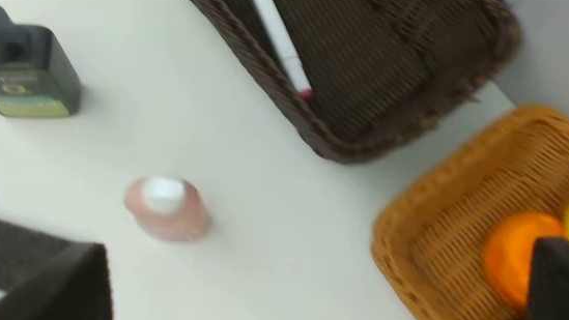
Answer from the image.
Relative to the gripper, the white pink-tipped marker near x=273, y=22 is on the left.
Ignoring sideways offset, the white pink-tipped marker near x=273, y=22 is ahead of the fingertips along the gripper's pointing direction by 43.3 cm.
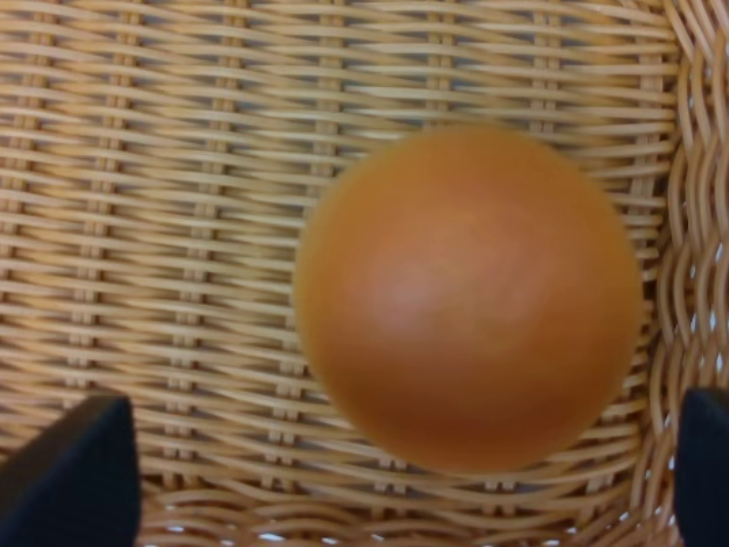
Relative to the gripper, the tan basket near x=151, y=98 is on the left.
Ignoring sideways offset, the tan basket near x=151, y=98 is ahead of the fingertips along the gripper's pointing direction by 9.4 cm.
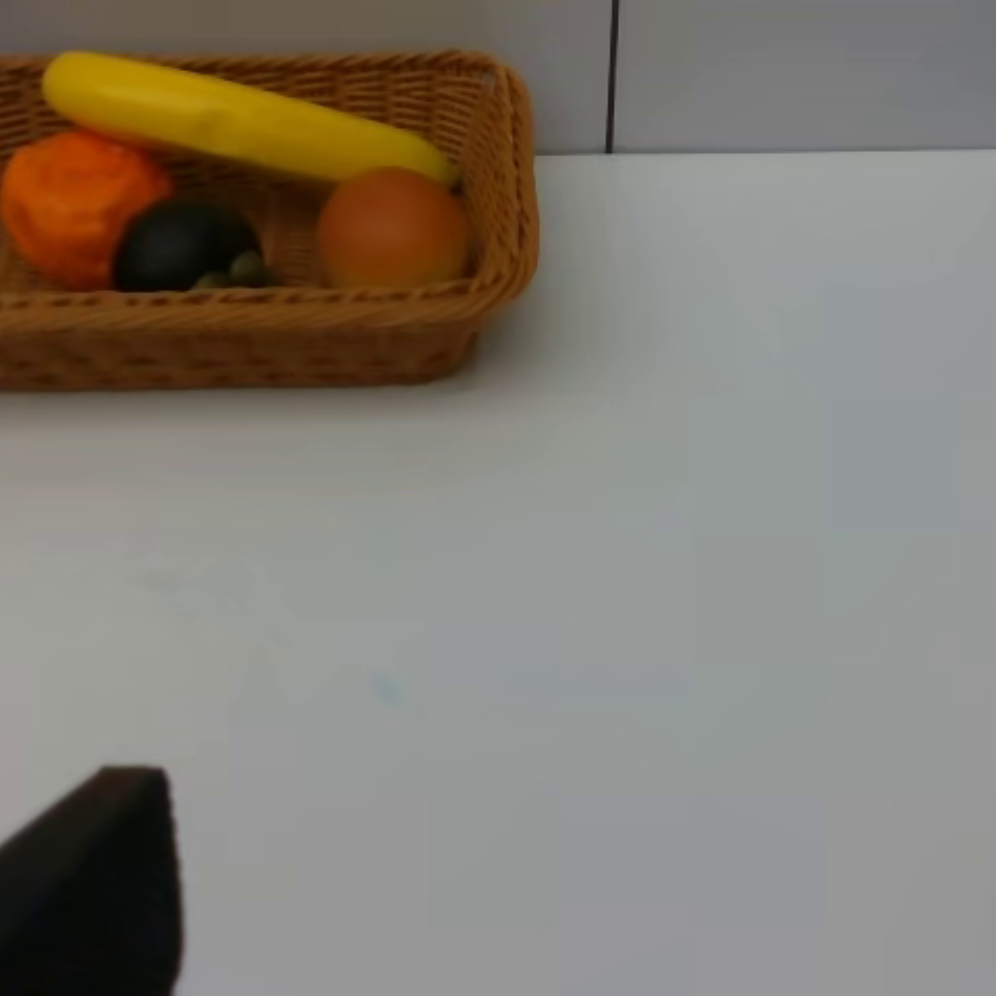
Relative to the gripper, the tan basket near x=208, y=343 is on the left.
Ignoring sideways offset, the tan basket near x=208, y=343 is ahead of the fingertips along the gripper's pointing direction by 38.7 cm.
